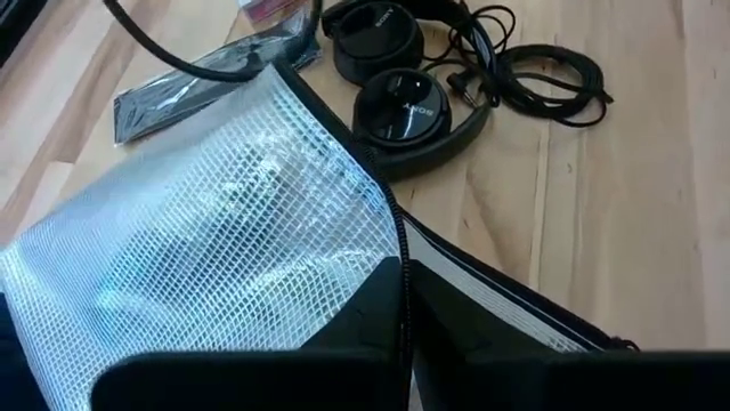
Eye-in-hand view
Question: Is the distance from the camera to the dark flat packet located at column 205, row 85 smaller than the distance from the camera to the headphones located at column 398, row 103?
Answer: No

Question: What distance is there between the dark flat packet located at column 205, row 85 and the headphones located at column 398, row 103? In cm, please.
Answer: 17.7 cm

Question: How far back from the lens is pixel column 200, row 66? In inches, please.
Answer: 13.0 in

